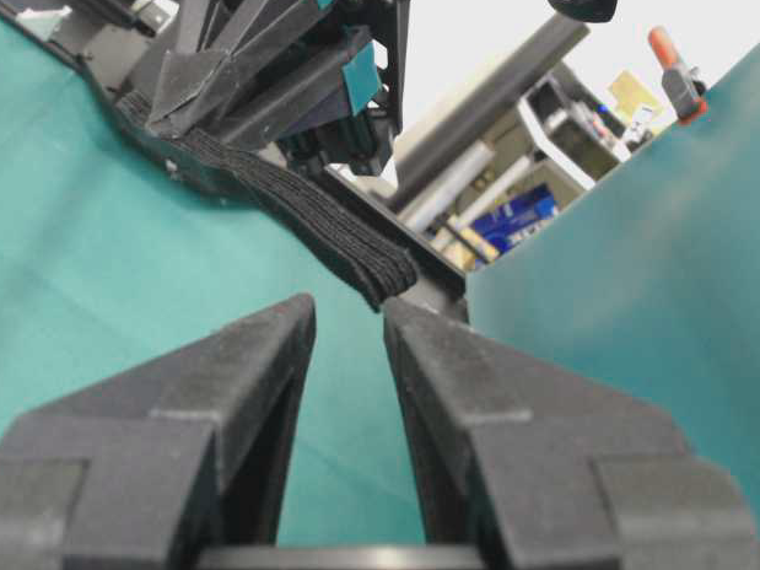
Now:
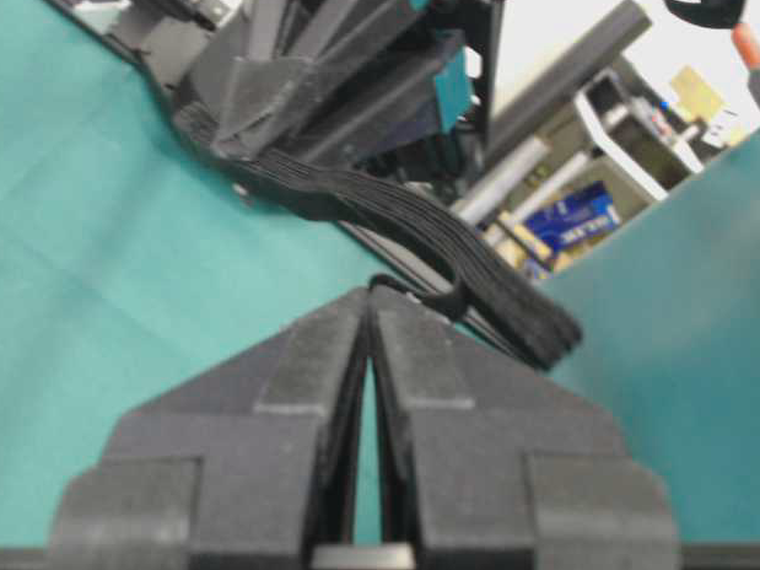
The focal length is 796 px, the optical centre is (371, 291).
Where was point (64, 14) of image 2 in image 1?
[7, 21]
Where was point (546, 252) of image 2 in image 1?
[494, 253]
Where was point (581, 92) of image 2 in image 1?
[523, 98]
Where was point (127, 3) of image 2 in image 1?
[68, 11]
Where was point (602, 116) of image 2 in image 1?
[543, 120]
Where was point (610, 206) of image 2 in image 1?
[554, 208]
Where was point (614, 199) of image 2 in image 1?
[557, 201]
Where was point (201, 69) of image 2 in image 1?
[141, 71]
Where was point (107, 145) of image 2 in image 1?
[50, 144]
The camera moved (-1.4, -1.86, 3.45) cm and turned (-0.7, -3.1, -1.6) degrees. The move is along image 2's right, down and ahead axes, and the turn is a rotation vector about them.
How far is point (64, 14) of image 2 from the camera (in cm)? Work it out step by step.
Same point in image 1: (7, 21)
Lens distortion: small
Corrected for the turn = (7, 21) rotated by (0.7, 3.1, 1.6) degrees = (64, 7)
Disparity in y = 7 - 14 = -7 px, too small to triangulate
Estimated depth ~ 60.8 cm
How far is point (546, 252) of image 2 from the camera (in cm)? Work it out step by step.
Same point in image 1: (494, 253)
Lens distortion: small
Corrected for the turn = (494, 253) rotated by (0.7, 3.1, 1.6) degrees = (540, 247)
Disparity in x = 540 - 546 = -6 px, too small to triangulate
Estimated depth ~ 316.9 cm
